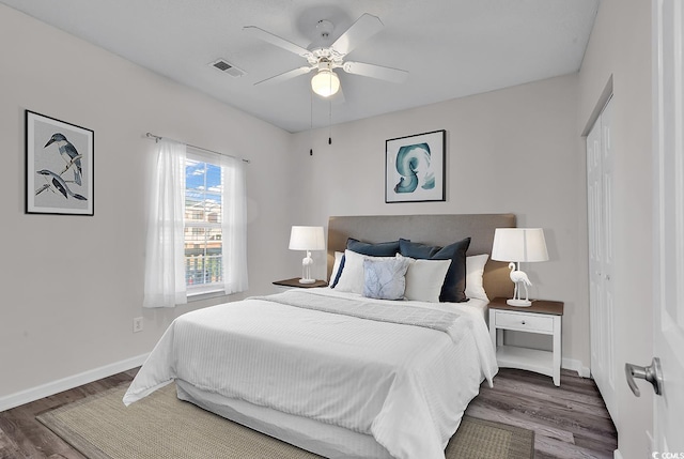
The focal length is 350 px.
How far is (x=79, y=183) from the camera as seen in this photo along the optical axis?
2775mm

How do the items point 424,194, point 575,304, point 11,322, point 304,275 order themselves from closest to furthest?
point 11,322
point 575,304
point 424,194
point 304,275

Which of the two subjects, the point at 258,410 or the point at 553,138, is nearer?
the point at 258,410

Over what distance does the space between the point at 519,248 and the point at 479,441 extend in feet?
5.09

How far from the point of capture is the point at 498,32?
8.44 feet

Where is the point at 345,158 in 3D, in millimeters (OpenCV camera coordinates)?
(48, -906, 4508)

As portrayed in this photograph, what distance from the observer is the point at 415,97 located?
12.3 feet

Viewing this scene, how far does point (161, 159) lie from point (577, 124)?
3814mm

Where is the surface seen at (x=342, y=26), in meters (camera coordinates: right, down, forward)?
(0.00, -1.44, 2.48)

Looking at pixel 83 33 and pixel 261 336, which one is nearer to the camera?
pixel 261 336

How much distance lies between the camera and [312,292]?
3.29 m

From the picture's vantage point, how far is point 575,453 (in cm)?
195

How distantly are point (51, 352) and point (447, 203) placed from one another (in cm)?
369

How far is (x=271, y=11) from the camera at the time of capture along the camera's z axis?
2336 mm

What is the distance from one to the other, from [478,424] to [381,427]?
1.00 m

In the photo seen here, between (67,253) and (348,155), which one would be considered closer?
(67,253)

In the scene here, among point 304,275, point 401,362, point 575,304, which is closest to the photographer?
point 401,362

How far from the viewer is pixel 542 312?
9.21 feet

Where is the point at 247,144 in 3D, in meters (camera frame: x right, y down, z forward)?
(-1.17, -1.04, 4.33)

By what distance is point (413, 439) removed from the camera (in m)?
1.53

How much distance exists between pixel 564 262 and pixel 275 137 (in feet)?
12.1

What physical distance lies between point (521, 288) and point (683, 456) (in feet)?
9.92

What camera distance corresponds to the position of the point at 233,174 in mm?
4094
